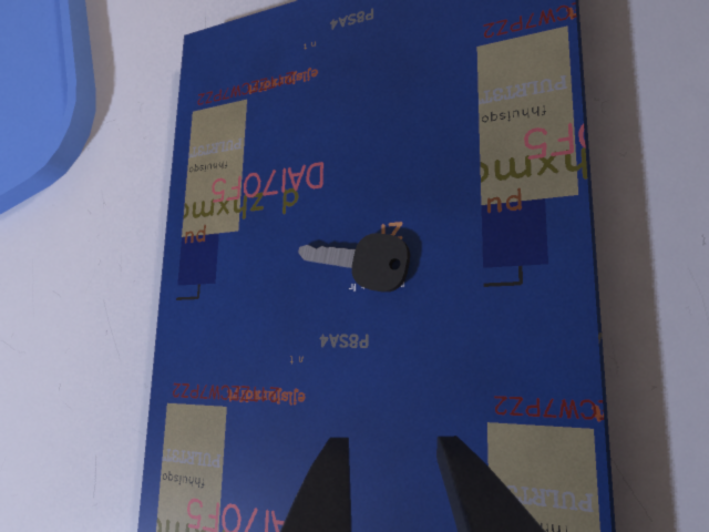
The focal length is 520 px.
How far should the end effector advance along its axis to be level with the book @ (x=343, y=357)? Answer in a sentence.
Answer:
The forward distance from the fingertips along the tool axis to the book @ (x=343, y=357) is 0.076 m.
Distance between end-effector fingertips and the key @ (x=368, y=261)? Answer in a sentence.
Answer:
The gap from the gripper tips to the key @ (x=368, y=261) is around 0.085 m.
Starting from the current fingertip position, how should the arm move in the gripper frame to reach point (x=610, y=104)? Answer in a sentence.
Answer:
Your fingertips get to point (x=610, y=104) if you move the hand 0.078 m right, 0.068 m up and 0.085 m forward.
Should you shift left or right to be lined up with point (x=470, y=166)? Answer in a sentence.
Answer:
Relative to the gripper, point (x=470, y=166) is on the right.
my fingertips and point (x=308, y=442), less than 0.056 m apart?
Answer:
No.
